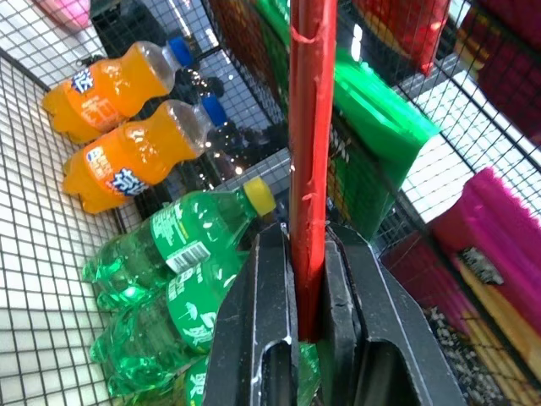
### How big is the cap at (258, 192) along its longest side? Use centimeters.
2.9

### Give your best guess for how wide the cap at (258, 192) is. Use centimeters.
1.7

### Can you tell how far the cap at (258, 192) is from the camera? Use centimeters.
25.9

